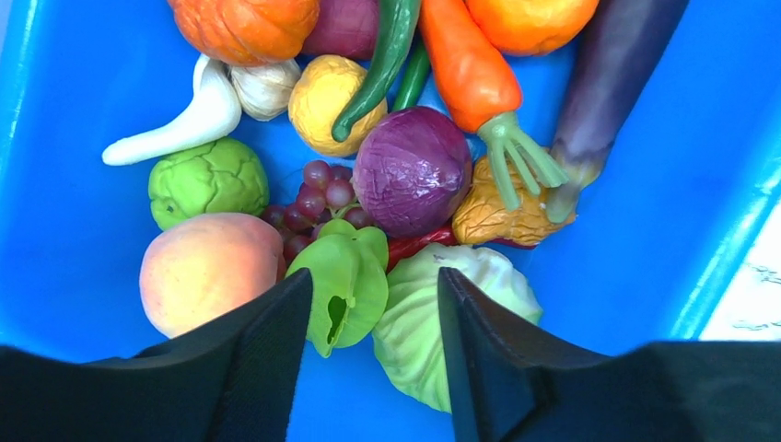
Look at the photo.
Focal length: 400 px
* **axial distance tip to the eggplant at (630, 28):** 13 cm
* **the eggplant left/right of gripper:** right
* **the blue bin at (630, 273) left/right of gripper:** right
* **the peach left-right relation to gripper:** left
